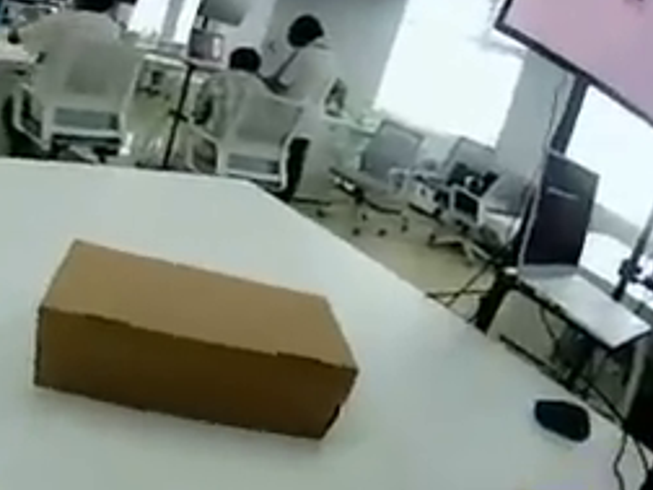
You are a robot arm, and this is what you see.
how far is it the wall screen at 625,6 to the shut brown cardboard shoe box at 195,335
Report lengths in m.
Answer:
0.959
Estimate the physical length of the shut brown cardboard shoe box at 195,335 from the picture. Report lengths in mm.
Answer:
294
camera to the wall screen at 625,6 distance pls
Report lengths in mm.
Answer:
746
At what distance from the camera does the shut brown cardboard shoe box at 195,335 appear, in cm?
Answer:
47.5
